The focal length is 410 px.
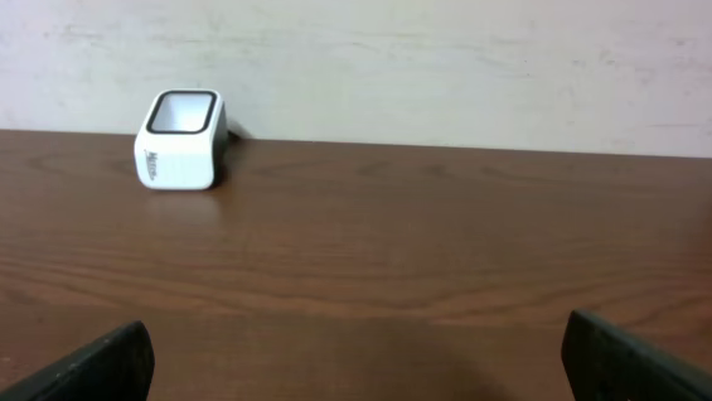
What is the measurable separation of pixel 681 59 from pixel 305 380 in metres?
0.637

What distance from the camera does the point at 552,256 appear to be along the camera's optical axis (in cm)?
39.9

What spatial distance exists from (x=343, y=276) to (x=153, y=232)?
0.202 meters

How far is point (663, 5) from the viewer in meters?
0.528

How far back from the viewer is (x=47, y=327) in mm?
299

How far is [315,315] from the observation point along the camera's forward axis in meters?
0.321

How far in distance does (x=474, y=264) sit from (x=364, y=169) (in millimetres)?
217

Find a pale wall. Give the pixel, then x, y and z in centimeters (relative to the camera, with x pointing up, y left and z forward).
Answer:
[455,43], at (21.1, -13.4, 55.4)

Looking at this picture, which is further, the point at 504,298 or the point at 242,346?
the point at 504,298

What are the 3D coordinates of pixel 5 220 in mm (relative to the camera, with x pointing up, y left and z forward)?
(-20, 367, 417)

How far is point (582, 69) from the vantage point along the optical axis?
569 mm

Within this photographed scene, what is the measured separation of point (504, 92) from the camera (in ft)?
1.924

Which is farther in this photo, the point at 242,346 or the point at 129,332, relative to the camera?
the point at 242,346

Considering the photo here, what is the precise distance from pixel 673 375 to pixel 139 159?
49.7 cm

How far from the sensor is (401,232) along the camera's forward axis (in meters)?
0.425

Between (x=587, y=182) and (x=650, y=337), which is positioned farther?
(x=587, y=182)

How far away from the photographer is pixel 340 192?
1.614 feet

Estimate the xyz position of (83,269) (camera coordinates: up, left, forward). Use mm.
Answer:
(-61, 242, 356)
